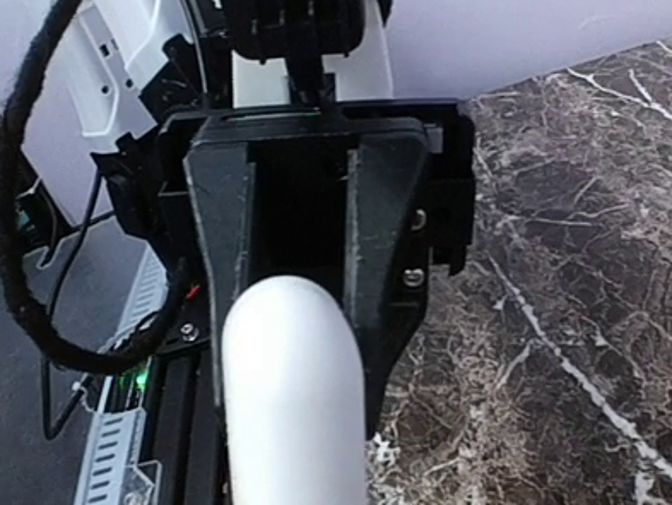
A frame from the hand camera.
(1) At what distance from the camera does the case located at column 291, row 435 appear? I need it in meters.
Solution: 0.094 meters
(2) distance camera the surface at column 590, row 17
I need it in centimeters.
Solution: 60.3 centimeters
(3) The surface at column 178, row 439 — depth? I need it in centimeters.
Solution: 36.0 centimeters
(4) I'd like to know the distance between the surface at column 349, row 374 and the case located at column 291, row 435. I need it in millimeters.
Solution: 15 millimeters
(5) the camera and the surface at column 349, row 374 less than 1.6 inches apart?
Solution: No
